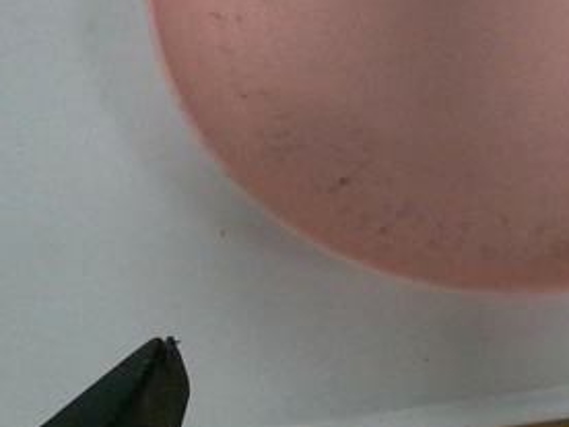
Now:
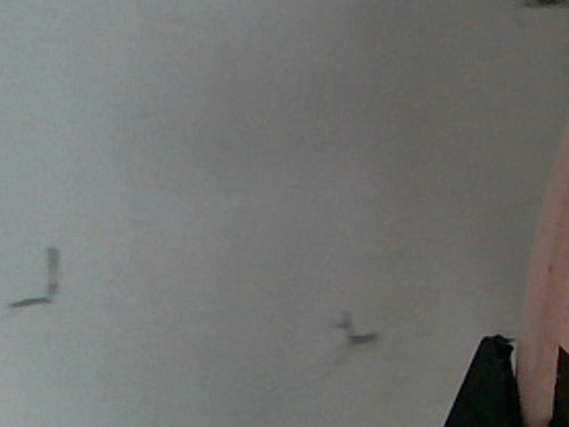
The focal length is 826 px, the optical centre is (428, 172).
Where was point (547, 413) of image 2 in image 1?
on the gripper
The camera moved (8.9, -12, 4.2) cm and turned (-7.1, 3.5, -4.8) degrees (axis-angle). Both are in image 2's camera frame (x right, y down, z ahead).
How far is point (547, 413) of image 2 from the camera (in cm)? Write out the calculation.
In image 1: it moves with the camera, so can't triangulate
Estimated depth: about 8.4 cm
